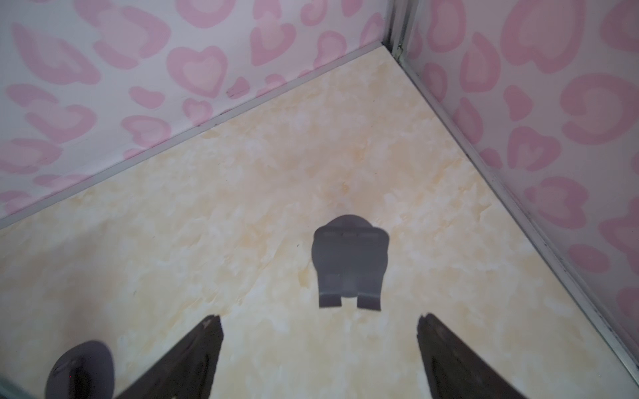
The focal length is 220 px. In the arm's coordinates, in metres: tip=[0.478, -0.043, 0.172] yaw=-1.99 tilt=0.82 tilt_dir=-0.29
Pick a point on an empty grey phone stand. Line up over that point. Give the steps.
Empty grey phone stand: pixel (349, 262)
Going straight down, the gripper lands at: (332, 304)
Offset right in the image ≈ 0.017 m
Offset up in the image ≈ 0.033 m
Image right, in the arm's axes = (cos(yaw), sin(yaw)) = (cos(-1.99), sin(-1.99)) = (-0.407, -0.913)
Image up, in the arm's axes = (-sin(yaw), cos(yaw)) = (0.913, -0.407)
Move = offset right * image right + offset up * image up = 0.017 * (-0.407, -0.913) + 0.033 * (0.913, -0.407) = (0.023, -0.029) m
New position = tip + move = (0.478, -0.043) + (0.023, -0.029) = (0.501, -0.072) m
Length of the move = sqrt(0.023^2 + (-0.029)^2) = 0.037 m
Already lined up (within 0.02 m)? 0.037 >= 0.02, so no
